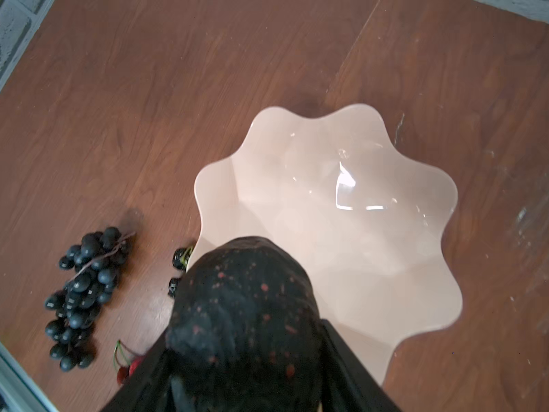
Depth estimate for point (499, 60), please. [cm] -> 29.5cm
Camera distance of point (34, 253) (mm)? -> 321mm
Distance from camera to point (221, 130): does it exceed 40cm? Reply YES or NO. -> NO
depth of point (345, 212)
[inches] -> 10.8in
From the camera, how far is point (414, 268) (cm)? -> 23.7cm
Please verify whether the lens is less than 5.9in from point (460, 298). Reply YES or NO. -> NO
